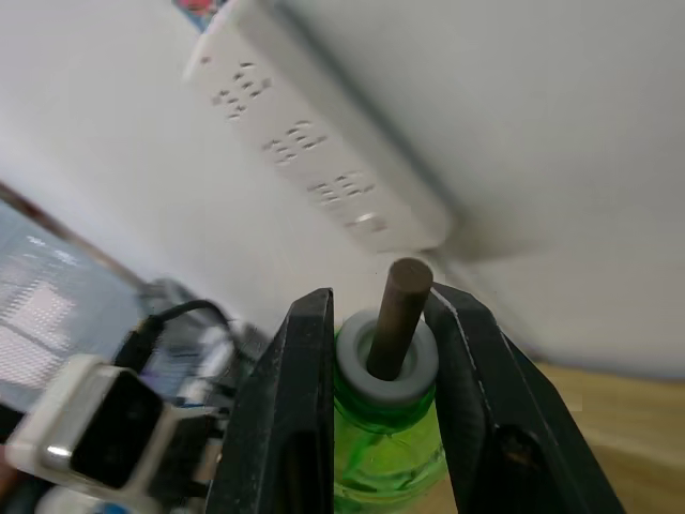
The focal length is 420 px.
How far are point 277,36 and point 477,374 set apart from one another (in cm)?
20.7

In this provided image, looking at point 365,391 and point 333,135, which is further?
point 333,135

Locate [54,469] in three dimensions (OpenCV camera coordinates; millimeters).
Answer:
(-111, 81, 158)

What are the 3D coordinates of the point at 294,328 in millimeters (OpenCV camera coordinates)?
(-9, 13, 78)

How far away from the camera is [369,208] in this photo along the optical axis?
270 millimetres

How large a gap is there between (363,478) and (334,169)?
0.629 feet

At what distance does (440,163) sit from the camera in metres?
0.26

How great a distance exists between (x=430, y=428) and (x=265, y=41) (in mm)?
201

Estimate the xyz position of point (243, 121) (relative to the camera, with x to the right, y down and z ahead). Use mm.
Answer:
(-60, -81, 250)

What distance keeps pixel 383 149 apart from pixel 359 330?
17.9 centimetres

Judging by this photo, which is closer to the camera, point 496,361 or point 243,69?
point 496,361

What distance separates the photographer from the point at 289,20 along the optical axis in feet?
0.75

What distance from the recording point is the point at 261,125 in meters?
0.25

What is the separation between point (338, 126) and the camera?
0.23 m

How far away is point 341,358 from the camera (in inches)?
3.22

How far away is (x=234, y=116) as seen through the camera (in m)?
0.25

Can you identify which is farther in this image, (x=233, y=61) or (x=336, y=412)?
(x=233, y=61)

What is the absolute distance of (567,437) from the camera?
6.0 centimetres

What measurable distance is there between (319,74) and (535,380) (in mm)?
204

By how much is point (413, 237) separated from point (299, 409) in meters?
0.22

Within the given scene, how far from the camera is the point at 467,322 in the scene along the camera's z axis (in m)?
0.08
